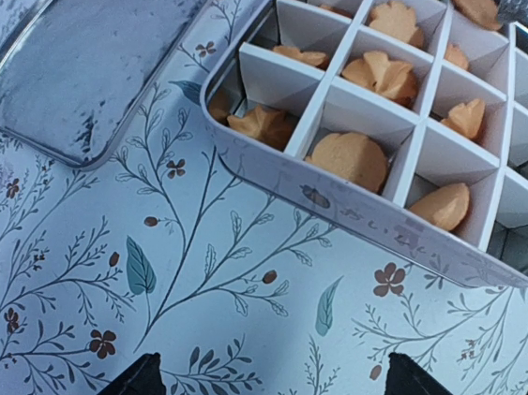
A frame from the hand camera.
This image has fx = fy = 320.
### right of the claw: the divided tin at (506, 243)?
yes

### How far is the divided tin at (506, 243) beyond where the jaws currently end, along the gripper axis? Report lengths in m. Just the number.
0.074

